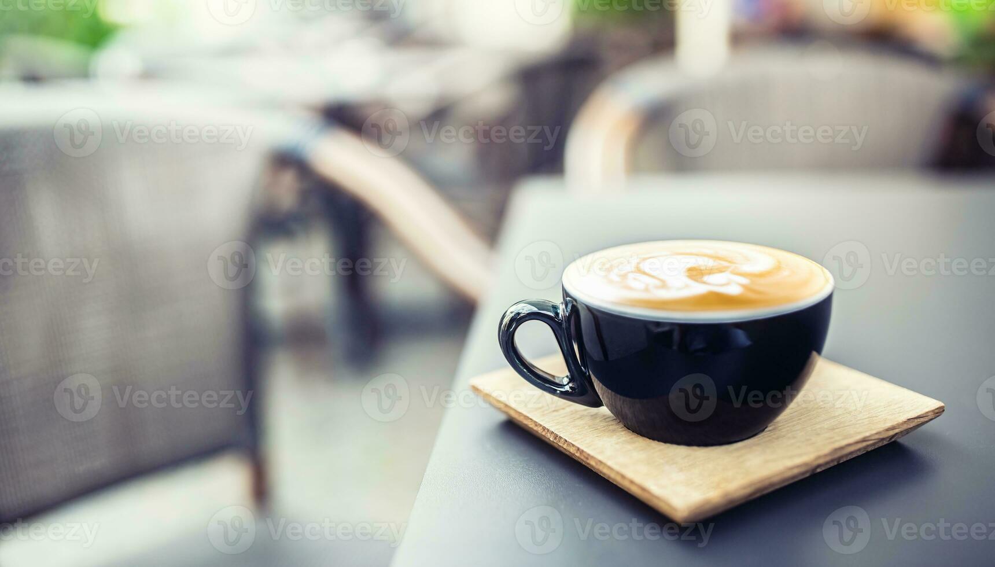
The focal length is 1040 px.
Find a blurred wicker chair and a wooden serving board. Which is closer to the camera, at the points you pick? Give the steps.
Blurred wicker chair: pixel (762, 99), depth ≈ 121.6 cm
Wooden serving board: pixel (721, 471), depth ≈ 40.8 cm
Compare the depths: 40.8 < 121.6
Closer: wooden serving board
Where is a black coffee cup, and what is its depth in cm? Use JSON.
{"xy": [677, 365], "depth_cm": 40.7}
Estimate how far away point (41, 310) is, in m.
0.699
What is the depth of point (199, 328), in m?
0.789
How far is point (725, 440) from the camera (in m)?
0.426
